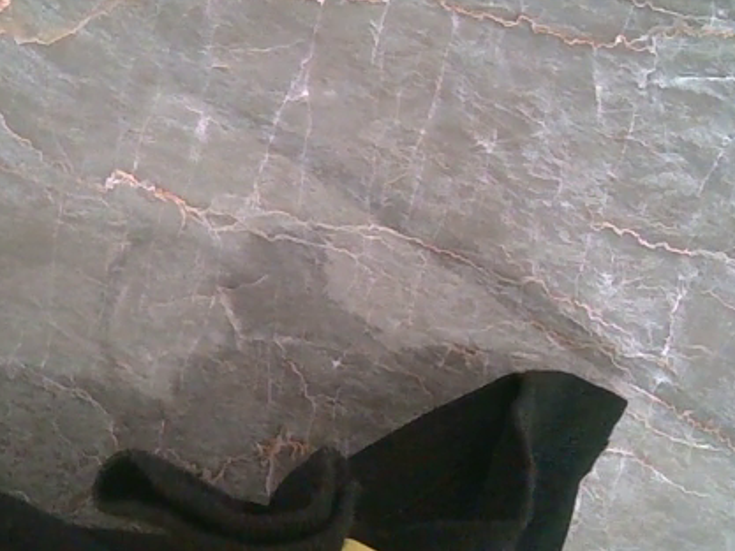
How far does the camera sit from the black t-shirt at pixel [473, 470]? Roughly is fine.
~179 mm.
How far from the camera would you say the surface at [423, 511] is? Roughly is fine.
~176 mm.
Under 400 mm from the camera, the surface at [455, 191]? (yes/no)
Yes.
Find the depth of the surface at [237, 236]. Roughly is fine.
~177 mm.
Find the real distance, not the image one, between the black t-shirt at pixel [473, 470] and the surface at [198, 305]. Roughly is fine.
~83 mm.
